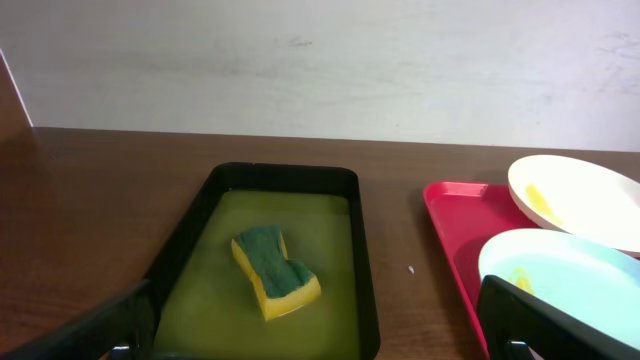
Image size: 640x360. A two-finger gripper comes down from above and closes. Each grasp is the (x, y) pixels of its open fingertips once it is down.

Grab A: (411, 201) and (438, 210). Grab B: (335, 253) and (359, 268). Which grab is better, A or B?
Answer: A

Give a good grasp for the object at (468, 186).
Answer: [[414, 211], [442, 221]]

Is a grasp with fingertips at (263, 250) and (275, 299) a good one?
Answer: No

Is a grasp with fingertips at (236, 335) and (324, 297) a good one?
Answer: No

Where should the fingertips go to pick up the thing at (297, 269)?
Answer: [[230, 294], [308, 262]]

